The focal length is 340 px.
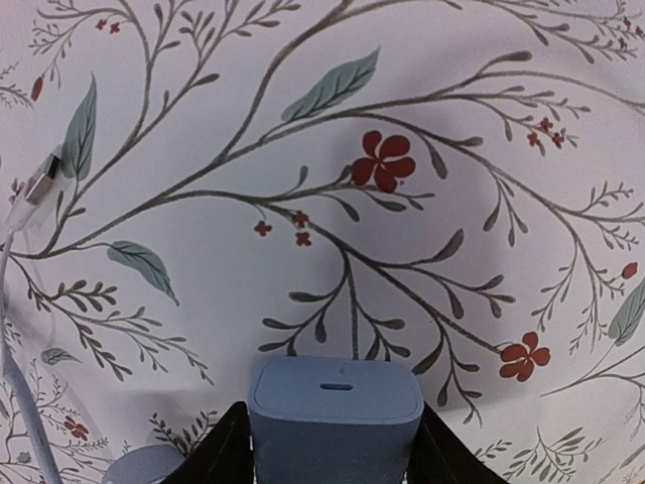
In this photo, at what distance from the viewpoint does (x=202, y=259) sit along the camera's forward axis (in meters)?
0.090

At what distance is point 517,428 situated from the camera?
98 millimetres

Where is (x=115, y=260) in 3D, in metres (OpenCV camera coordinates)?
(-0.063, 0.006, 0.092)

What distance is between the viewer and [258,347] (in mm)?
94

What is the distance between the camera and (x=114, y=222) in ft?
0.293

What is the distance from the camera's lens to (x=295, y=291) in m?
0.091

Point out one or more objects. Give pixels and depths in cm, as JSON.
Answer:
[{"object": "blue-grey plug", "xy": [335, 387], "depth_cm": 8.4}, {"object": "white connector", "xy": [40, 186], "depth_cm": 8.3}]

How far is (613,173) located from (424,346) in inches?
3.18

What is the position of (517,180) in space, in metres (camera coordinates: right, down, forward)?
(0.052, -0.016, 0.082)

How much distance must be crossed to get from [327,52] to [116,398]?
0.134 metres

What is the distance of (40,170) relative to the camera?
0.280 ft

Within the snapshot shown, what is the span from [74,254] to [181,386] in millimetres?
56

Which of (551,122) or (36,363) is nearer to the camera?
(551,122)

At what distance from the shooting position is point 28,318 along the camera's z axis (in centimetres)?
9.9

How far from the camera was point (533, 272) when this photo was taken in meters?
0.087

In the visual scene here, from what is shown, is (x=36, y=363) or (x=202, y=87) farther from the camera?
(x=36, y=363)

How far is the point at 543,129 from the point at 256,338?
100 mm
